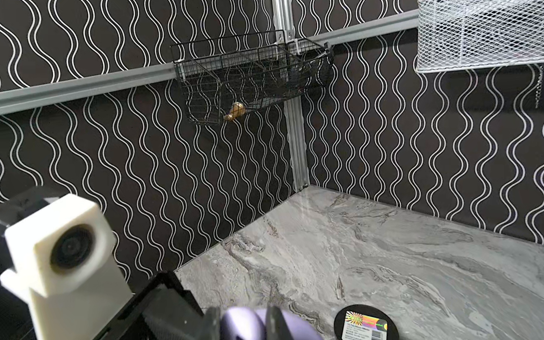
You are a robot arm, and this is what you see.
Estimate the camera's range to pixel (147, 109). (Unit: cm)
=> 54.8 cm.
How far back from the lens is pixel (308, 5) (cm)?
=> 72.9 cm.
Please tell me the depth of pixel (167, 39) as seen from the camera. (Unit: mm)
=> 555 mm.
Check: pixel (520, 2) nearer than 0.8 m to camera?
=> Yes.
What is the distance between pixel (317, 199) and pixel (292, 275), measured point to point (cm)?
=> 29.9 cm.
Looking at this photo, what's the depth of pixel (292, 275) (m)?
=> 0.530 m.
